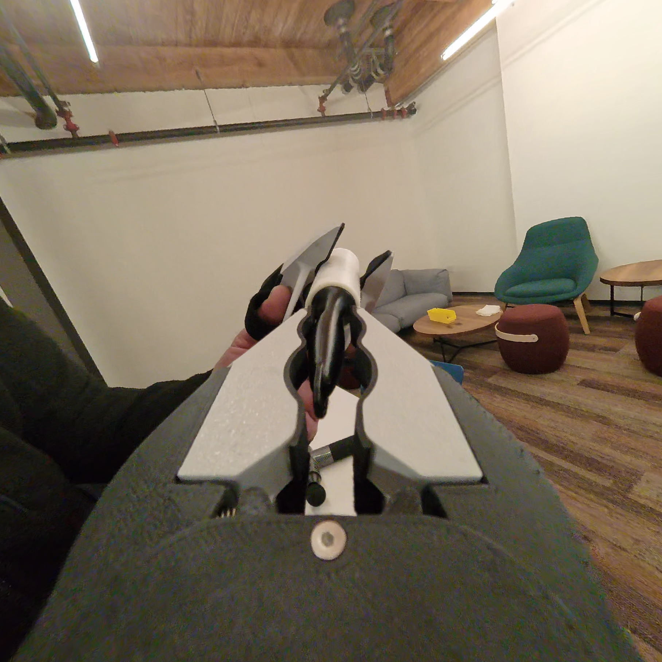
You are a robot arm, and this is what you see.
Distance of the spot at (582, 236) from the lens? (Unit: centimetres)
about 276.5 cm
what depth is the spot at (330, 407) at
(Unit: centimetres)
about 117.9 cm
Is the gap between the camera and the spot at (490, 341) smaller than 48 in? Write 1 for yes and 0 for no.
0
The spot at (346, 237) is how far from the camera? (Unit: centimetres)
about 395.8 cm
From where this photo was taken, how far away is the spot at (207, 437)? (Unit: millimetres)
about 70 mm
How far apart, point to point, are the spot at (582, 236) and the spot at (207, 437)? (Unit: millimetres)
about 3715 mm
